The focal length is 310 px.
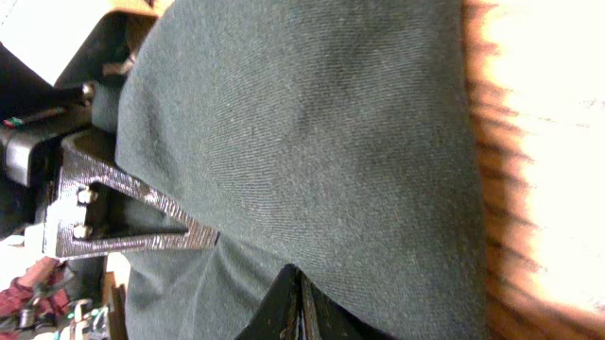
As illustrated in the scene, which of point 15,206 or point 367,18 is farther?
point 15,206

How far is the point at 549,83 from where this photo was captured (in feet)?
0.24

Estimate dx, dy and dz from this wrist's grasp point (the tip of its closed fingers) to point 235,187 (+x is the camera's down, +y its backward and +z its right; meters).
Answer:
(-0.029, -0.005, -0.021)

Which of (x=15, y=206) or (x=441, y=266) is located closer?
(x=441, y=266)

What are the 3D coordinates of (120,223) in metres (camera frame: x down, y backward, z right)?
(0.027, -0.153, -0.090)

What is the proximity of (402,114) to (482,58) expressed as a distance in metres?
0.03

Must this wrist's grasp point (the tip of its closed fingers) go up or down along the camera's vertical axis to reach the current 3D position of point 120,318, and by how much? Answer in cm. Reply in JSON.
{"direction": "down", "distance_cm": 18.8}

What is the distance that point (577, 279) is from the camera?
70mm

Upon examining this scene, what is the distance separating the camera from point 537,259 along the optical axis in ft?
0.25

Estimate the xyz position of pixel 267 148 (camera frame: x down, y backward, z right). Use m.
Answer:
(-0.006, -0.092, -0.010)

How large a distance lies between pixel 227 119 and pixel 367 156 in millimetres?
48

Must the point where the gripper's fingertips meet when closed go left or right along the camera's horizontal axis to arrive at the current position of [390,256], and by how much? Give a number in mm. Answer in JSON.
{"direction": "right", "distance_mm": 23}

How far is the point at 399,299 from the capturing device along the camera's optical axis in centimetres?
7.5

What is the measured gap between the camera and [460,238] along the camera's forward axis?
74 millimetres

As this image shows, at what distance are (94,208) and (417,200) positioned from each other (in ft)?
0.47

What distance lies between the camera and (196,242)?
15.2 centimetres

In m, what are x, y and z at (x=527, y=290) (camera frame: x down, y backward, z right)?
(0.031, -0.077, 0.058)

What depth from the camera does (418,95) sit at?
78 mm

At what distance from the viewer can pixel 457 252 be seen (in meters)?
0.07

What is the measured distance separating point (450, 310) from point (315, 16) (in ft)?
0.27

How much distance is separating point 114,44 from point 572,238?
0.614ft

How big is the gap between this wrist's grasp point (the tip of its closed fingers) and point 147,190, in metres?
0.08

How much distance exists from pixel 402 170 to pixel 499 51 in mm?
44

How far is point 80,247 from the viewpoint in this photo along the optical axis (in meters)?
0.14
